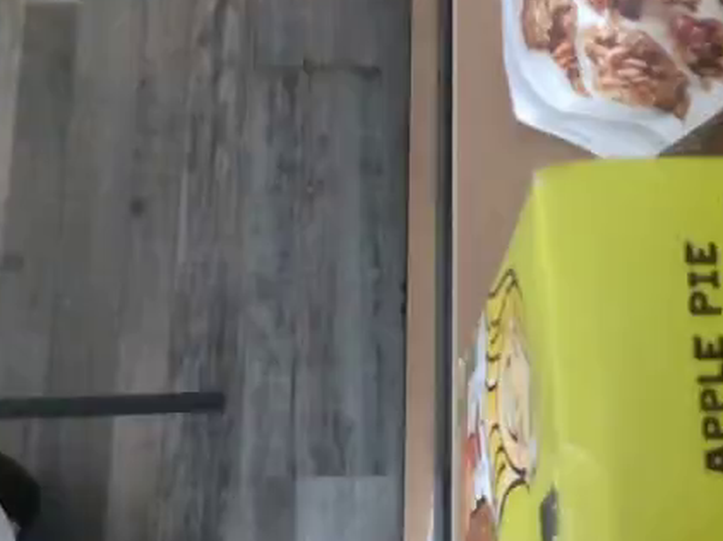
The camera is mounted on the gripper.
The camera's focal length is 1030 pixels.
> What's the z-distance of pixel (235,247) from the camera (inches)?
Approximately 40.9 in
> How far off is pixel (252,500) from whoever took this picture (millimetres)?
Approximately 974 mm
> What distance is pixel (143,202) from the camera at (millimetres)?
Approximately 1052 mm
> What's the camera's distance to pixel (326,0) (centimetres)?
Approximately 110.7 cm
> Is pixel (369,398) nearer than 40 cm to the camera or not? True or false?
False
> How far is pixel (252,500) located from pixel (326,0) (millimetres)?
Approximately 523 mm
